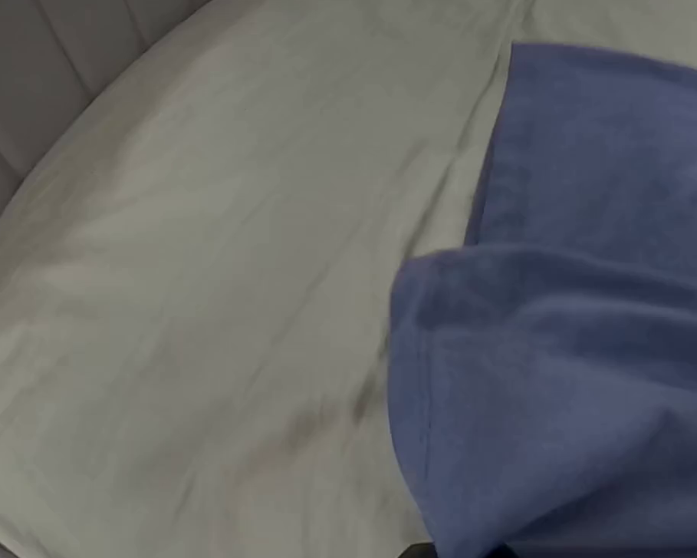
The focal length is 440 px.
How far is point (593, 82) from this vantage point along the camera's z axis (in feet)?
0.84

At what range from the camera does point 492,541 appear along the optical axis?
90mm

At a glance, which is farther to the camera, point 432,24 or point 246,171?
point 432,24

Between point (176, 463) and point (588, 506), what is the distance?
163mm

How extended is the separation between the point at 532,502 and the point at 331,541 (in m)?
0.07

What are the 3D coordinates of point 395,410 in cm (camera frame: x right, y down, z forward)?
(1.6, 4.7, 15.2)

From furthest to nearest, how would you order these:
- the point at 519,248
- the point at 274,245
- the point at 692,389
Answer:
the point at 274,245, the point at 519,248, the point at 692,389

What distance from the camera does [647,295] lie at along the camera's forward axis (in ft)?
0.50

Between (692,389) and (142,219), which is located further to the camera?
(142,219)

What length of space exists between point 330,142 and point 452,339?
6.65 inches

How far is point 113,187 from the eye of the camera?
340 millimetres

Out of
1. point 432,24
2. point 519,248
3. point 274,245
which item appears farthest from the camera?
point 432,24

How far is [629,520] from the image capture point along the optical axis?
0.320 feet

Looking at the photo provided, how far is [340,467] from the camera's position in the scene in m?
0.15

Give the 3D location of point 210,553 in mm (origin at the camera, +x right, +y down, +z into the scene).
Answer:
(-60, 101, 144)

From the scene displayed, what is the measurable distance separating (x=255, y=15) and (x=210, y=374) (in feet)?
1.75

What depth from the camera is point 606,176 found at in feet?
0.66

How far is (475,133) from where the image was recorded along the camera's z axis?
248 mm

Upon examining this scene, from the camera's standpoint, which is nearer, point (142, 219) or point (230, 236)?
point (230, 236)

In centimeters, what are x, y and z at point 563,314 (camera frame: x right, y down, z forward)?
(8.6, 1.2, 15.9)

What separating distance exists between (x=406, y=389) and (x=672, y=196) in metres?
0.17

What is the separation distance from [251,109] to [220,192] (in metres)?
0.10

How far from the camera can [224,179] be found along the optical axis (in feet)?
0.94
